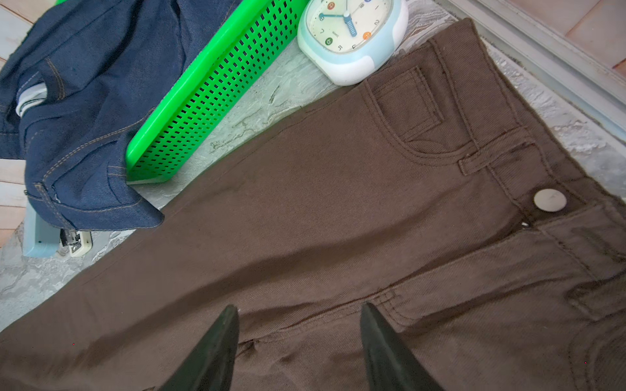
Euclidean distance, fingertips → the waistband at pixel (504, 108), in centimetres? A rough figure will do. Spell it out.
Twenty-three centimetres
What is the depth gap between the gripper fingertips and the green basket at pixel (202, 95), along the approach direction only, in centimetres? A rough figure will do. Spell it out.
Nineteen centimetres
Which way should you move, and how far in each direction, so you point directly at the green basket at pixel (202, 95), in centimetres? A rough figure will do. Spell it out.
Ten centimetres to the left, seven centimetres up
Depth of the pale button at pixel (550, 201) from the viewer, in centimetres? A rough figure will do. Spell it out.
Sixteen centimetres
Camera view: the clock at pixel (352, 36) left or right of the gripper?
Right
